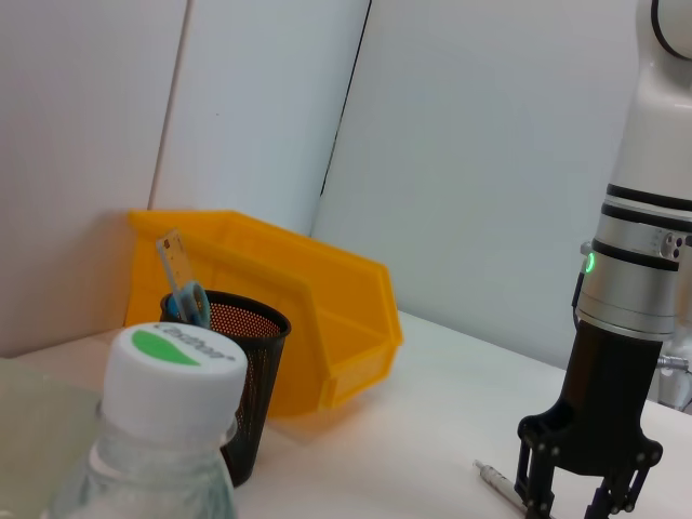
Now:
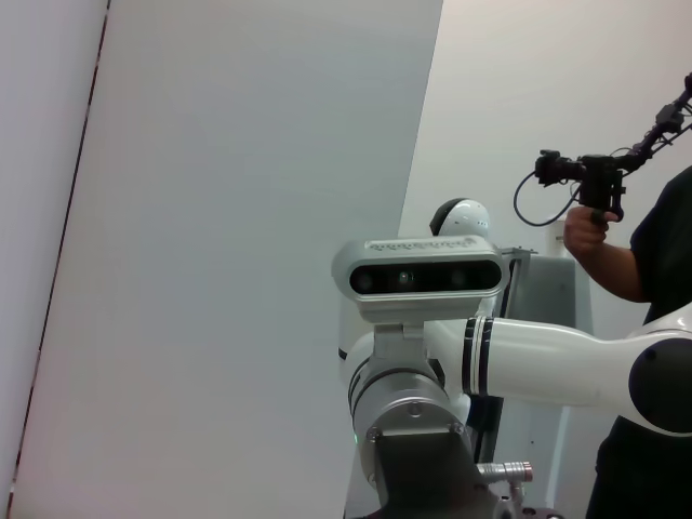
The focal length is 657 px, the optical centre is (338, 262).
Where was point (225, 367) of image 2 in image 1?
[490, 166]
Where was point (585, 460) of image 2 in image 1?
out of view
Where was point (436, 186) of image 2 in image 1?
out of view
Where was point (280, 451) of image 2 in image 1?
[533, 247]
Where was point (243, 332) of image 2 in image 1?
[511, 134]
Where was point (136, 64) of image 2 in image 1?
out of view
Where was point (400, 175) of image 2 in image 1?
out of view
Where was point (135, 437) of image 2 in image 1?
[405, 221]
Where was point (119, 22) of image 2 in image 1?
out of view
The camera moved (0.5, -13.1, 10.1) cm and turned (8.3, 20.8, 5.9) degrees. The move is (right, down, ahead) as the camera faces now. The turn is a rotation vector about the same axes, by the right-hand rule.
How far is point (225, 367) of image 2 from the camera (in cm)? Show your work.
In image 1: (490, 166)
Lens distortion: small
Without the rotation = (490, 166) rotated by (-8.3, -20.8, -5.9) degrees = (242, 261)
Parallax in y = 261 - 367 = -106 px
Pixels from centre = 261 - 262 = -1 px
Depth = (focal length * move down - pixels from centre * move ahead) / parallax = (657 * (-13.1) - (-1) * 10.1) / (-106) = (-8606.7 - (-10.1)) / (-106) = -8596.6 / (-106) = 81.1 cm
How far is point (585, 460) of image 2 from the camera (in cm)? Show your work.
In image 1: out of view, so can't triangulate
Depth: about 275.7 cm
